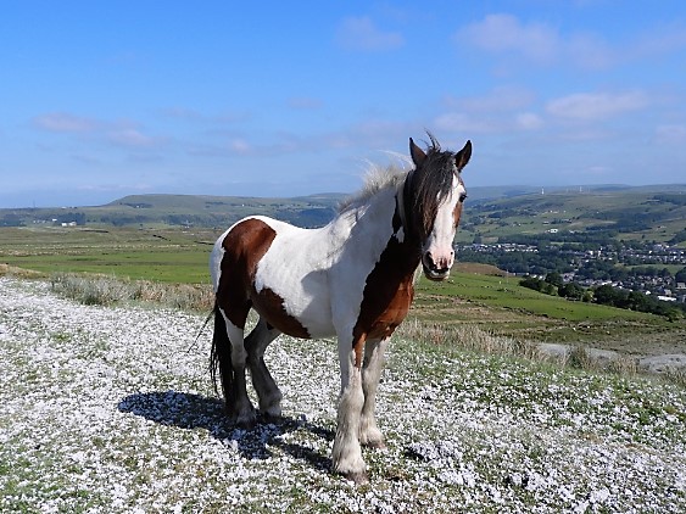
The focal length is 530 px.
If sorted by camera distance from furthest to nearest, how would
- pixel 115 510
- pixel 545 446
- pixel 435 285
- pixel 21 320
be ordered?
pixel 435 285 > pixel 21 320 > pixel 545 446 > pixel 115 510

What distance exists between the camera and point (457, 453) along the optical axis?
6336 millimetres

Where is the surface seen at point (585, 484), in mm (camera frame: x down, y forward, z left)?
(2516, 5862, -2683)

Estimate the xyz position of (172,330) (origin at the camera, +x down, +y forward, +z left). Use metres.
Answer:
(1.80, 12.82, 4.16)

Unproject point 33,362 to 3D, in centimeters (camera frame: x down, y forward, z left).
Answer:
(187, 932, 550)

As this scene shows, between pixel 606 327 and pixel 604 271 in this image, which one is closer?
pixel 606 327

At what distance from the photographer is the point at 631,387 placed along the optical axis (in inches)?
370

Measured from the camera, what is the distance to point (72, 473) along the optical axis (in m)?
5.53

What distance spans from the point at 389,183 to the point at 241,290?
251 cm

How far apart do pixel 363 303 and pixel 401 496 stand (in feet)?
6.57

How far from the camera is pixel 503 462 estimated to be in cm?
629

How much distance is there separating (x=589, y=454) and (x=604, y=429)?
54.0 inches

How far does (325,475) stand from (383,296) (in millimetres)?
2097

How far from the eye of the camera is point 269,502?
5.23 metres

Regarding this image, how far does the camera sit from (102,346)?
10.7 meters

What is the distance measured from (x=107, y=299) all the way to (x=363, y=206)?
13198mm

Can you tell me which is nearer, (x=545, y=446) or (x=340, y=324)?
(x=340, y=324)

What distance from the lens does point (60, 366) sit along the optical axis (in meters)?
9.25

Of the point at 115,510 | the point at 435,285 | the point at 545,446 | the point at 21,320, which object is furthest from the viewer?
the point at 435,285

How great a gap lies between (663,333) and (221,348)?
3186 centimetres

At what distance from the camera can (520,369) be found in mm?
10349

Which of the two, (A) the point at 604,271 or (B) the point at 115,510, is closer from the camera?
(B) the point at 115,510

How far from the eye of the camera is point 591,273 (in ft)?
257
